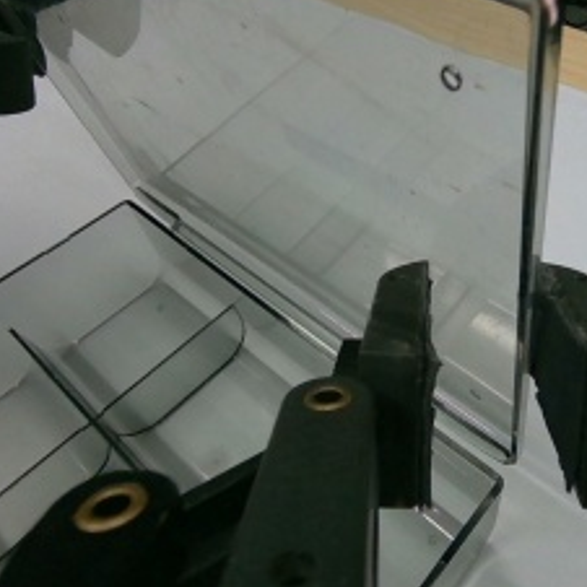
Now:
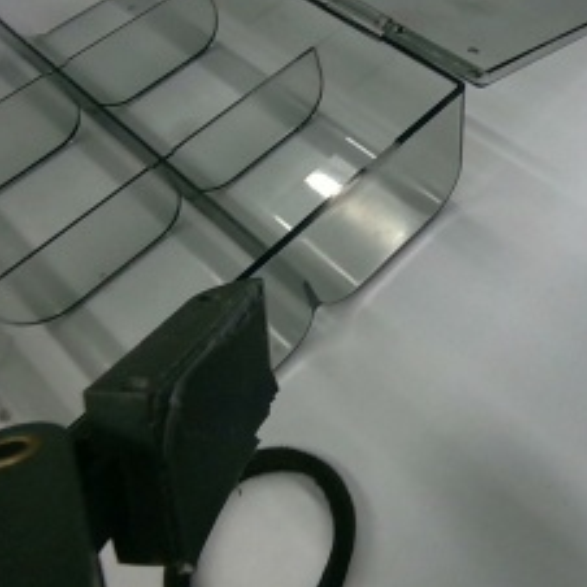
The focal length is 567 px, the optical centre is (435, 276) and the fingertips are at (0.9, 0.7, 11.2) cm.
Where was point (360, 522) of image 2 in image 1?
out of view
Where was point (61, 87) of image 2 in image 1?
[93, 420]
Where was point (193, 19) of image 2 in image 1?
[227, 329]
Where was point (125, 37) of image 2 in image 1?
[168, 368]
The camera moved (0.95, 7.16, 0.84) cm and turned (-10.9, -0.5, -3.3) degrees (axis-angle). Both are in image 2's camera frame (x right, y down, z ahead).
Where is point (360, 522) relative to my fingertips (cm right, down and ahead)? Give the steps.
Match in image 1: out of view, so can't triangulate
Estimated depth ≈ 13.6 cm
Right of the camera = (x - centre x) × depth / focal length = (360 - 435) × 13.6 / 567 = -1.8 cm
Down from the camera = (y - centre y) × depth / focal length = (522 - 276) × 13.6 / 567 = 5.9 cm
Offset = (right, down, depth) - fingertips = (-1.8, 5.9, 13.6) - (0.9, 0.7, 11.2) = (-2.7, 5.2, 2.4) cm
Would the fingertips close on that exact spot? no
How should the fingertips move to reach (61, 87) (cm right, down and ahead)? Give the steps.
Match in image 1: (93, 420)
Lens distortion: small
With the camera's turn undone = (93, 420) rotated by (10.9, 0.5, 3.3) degrees = (104, 290)
Parallax in y = 290 - 87 = 203 px
Pixels from centre = 290 - 276 = 14 px
Depth = (focal length × move down - pixels from centre × move ahead) / parallax = (567 × 7.16 - 14 × 0.84) / 203 = (4059.72 - 11.76) / 203 = 4047.96 / 203 = 19.9 cm
Right of the camera ≈ -13.3 cm
Down from the camera ≈ -6.8 cm
Offset = (right, down, depth) - fingertips = (-13.3, -6.8, 19.9) - (0.9, 0.7, 11.2) = (-14.2, -7.5, 8.7) cm
Would the fingertips close on that exact spot? no
